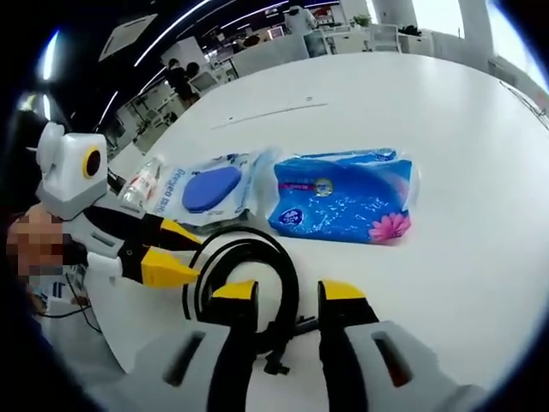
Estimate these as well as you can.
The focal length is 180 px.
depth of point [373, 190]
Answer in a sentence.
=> In camera coordinates, point [373, 190] has a depth of 15.1 cm.
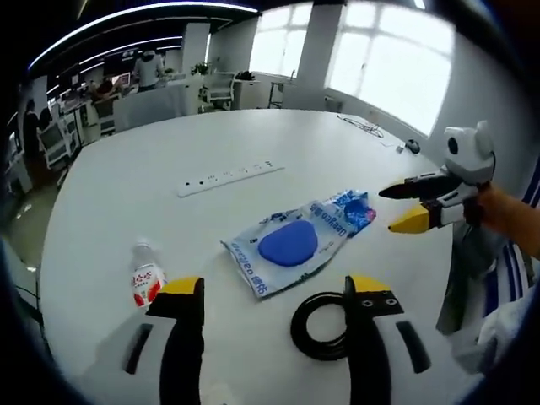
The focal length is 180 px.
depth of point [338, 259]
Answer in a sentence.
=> In camera coordinates, point [338, 259] has a depth of 29.5 cm.
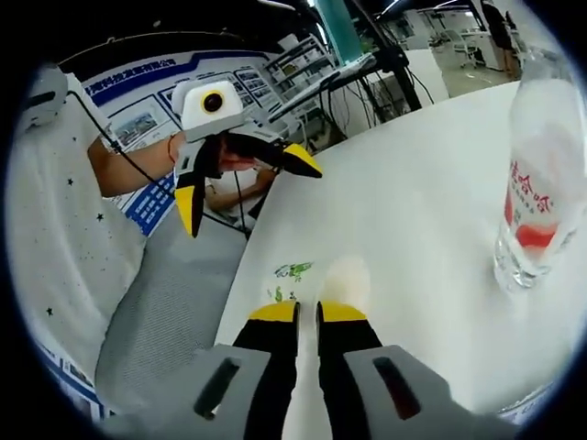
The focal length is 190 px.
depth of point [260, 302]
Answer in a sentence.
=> In camera coordinates, point [260, 302] has a depth of 22.5 cm.
